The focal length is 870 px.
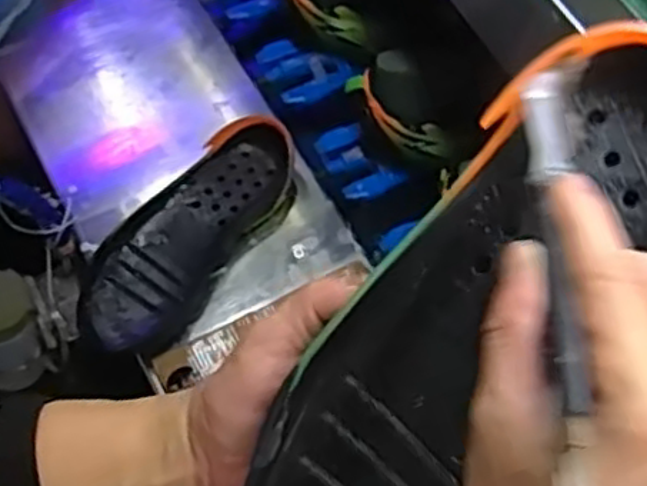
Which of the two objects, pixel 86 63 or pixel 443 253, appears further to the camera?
pixel 86 63

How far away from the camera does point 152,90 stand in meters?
0.91

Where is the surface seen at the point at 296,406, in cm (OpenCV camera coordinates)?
(-1.1, 7.0, 36.8)

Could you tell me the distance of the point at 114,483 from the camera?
38.9cm

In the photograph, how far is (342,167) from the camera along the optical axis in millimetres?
902

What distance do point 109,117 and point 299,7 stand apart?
0.23 meters

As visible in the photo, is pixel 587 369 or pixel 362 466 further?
pixel 362 466

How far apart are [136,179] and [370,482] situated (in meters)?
0.56

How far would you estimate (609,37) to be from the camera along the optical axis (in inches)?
12.47

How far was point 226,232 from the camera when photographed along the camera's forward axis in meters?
0.80

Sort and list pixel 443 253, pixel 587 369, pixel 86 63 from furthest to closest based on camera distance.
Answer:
pixel 86 63 > pixel 443 253 > pixel 587 369

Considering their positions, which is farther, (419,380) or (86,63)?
(86,63)

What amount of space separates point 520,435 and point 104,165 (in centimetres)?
67.9

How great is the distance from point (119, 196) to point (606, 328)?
654 millimetres

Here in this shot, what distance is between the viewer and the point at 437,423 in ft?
1.19

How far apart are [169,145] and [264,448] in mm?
568

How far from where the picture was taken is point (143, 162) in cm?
87.4

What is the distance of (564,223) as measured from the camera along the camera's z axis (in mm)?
292

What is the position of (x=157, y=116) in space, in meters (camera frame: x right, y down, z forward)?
(-0.167, -0.127, 0.897)

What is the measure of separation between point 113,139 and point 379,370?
23.41 inches

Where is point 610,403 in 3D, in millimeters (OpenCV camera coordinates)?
(86, 48, 255)

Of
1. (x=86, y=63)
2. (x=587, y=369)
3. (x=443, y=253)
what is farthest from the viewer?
(x=86, y=63)

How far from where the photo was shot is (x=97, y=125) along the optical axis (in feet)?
2.95
